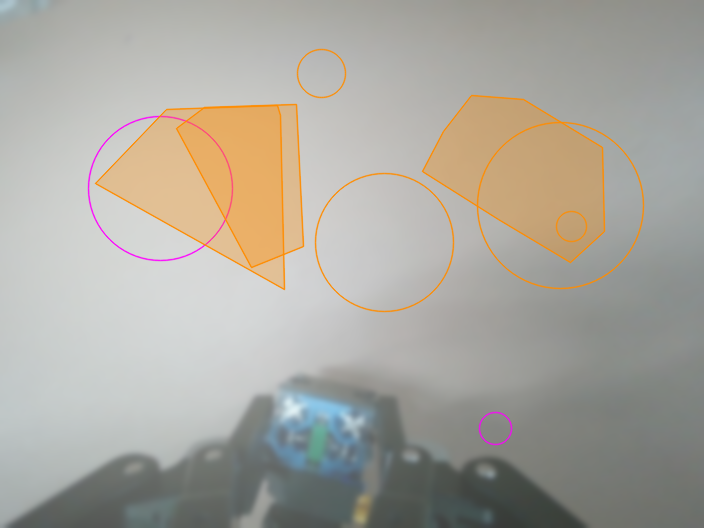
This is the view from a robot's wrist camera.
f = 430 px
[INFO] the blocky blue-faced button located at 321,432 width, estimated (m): 0.033
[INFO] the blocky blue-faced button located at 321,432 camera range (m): 0.139
